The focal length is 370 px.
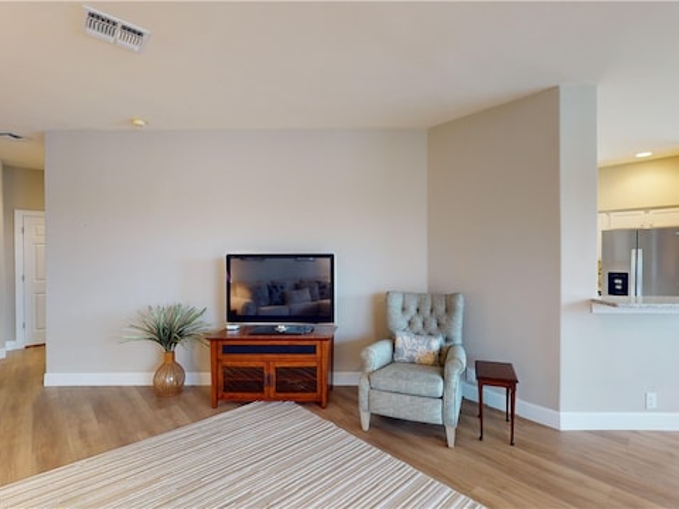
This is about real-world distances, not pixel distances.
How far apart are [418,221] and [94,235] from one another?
11.4 feet

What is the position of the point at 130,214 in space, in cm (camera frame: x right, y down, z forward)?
(-221, -43, 417)

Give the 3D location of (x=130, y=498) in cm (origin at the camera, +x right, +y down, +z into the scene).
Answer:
(-116, 138, 219)

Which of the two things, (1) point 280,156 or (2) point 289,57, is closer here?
(2) point 289,57

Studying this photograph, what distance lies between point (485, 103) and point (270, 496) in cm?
335

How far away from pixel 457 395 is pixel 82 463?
101 inches

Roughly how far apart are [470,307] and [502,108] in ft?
6.05

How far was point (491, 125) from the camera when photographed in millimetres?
3268

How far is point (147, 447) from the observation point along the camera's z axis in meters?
2.76

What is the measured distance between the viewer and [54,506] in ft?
7.06

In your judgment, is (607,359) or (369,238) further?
(369,238)

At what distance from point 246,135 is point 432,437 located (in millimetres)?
3426

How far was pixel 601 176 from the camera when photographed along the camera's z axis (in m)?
5.19

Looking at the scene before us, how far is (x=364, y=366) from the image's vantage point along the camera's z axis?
9.61 ft

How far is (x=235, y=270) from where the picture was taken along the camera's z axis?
375cm

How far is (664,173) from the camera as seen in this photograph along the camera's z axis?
15.2 feet

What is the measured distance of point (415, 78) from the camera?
2738 millimetres

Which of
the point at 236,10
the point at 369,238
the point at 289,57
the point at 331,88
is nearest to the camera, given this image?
the point at 236,10

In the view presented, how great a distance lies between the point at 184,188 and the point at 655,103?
182 inches

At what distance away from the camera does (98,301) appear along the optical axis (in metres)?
4.19

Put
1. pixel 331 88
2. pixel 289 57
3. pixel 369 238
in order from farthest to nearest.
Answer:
pixel 369 238
pixel 331 88
pixel 289 57

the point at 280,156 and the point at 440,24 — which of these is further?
the point at 280,156

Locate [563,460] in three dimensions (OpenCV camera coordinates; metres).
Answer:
(1.51, 1.38, 2.37)
